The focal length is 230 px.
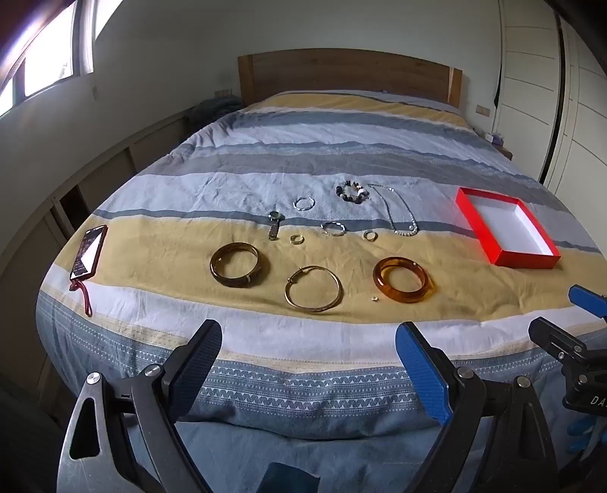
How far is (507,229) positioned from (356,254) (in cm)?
37.7

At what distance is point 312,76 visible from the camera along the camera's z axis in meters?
1.427

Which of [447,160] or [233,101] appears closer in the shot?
[447,160]

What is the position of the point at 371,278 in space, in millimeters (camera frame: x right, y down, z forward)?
(81, 26, 294)

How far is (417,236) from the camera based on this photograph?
0.350 m

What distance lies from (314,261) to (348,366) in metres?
0.155

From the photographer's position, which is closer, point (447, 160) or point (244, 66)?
point (447, 160)

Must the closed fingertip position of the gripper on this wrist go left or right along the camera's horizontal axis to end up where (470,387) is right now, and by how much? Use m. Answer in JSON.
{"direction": "right", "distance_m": 0.055}

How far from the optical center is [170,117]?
51.96 inches

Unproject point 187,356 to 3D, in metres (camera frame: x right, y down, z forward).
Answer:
(-0.046, 0.037, 0.074)

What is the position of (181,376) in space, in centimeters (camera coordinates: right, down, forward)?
(-4.4, 4.1, 6.5)

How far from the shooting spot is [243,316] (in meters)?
0.259

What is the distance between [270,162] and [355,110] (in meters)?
0.978

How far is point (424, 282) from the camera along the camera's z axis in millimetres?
275

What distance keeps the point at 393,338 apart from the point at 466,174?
1.975 feet

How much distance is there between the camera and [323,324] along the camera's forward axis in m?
0.255

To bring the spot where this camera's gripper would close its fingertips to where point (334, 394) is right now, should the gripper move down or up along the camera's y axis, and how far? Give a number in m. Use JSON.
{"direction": "down", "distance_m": 0.086}

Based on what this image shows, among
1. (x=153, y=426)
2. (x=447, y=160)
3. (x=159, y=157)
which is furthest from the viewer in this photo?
(x=159, y=157)

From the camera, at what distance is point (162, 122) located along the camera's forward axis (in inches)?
49.64

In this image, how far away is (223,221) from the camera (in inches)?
15.12

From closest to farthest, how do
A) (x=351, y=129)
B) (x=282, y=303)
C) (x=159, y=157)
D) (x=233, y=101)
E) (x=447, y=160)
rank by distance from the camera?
(x=282, y=303) → (x=447, y=160) → (x=351, y=129) → (x=159, y=157) → (x=233, y=101)

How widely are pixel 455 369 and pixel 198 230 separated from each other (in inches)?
15.48

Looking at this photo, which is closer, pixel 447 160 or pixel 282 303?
pixel 282 303

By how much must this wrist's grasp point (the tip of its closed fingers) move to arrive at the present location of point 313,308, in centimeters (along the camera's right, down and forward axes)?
(0.7, 2.4, 13.9)

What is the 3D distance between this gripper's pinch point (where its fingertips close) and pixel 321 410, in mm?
109

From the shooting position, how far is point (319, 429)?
169 millimetres

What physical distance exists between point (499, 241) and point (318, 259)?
368 millimetres
